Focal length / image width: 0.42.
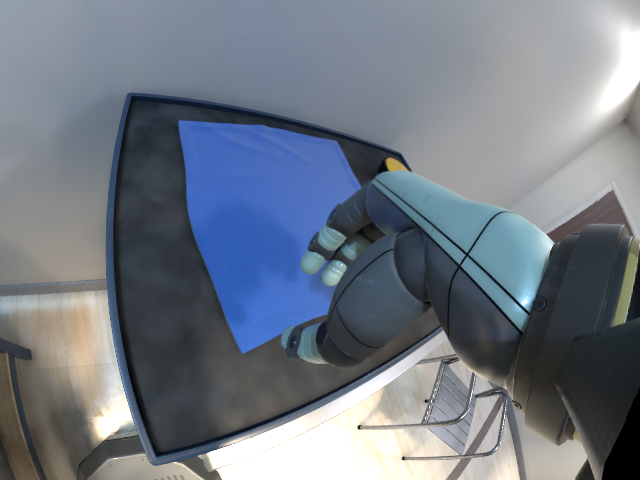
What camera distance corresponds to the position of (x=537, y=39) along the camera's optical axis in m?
0.404

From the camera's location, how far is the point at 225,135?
36.1cm

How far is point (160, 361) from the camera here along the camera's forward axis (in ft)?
0.620

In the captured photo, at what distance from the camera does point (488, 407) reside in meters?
1.965

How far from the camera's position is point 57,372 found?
584 mm

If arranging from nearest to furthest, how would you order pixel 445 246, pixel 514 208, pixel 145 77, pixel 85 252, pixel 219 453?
pixel 445 246 < pixel 219 453 < pixel 145 77 < pixel 85 252 < pixel 514 208

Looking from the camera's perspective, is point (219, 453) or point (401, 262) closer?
point (401, 262)

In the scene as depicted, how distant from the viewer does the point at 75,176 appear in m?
0.389

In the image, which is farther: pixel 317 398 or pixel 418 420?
pixel 418 420

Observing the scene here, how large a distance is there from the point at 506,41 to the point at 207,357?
0.862 meters

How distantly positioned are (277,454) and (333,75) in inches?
55.63

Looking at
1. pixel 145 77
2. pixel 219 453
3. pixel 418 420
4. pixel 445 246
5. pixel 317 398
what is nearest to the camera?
pixel 445 246

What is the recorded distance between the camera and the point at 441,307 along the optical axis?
75 millimetres

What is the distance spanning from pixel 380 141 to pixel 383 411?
1492 millimetres

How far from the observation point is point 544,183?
6.323 feet

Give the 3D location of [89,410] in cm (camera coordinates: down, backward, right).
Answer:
(66.4, -60.0, -89.7)

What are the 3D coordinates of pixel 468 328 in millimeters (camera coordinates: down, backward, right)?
(25, -63, 41)

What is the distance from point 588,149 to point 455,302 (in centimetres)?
302.7

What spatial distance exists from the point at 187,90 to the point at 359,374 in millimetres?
511

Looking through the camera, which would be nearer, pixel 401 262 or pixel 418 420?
pixel 401 262

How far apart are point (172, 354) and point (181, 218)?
0.146 meters

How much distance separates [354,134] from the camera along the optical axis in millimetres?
643

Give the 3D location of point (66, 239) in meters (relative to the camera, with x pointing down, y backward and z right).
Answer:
(-0.001, -0.529, -0.745)
